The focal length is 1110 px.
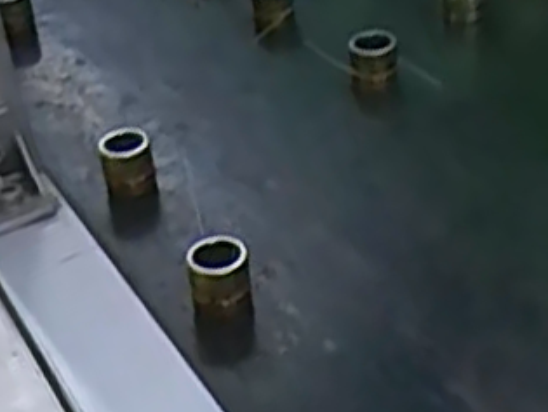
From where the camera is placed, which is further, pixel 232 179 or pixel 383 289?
pixel 232 179

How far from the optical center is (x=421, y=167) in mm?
436

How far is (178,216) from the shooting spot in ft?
1.407

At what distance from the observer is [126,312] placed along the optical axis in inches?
15.10

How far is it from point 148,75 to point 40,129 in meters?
0.061

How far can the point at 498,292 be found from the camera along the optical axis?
0.376 m

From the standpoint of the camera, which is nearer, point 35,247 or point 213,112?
point 35,247

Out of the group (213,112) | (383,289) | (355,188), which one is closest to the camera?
(383,289)

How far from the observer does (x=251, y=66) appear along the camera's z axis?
52.0cm

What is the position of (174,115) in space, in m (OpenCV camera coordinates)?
(-0.043, -0.039, 0.485)

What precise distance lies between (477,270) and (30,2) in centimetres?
28.5

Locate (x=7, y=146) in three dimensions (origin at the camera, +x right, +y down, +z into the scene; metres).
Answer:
(-0.104, -0.023, 0.431)

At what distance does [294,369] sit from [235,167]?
121 millimetres

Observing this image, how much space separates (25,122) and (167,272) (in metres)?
0.106

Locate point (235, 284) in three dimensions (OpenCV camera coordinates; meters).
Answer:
(-0.013, 0.026, 0.374)

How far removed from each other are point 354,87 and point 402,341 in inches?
6.16

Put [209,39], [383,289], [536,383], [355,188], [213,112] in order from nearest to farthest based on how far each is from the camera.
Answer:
[536,383]
[383,289]
[355,188]
[213,112]
[209,39]

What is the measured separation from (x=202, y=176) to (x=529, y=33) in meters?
0.186

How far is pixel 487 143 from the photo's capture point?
0.452 m

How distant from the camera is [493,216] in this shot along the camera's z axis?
409 millimetres

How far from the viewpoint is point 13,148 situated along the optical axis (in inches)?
16.97

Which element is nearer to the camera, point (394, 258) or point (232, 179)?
point (394, 258)

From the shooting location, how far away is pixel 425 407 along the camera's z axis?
34.1 centimetres
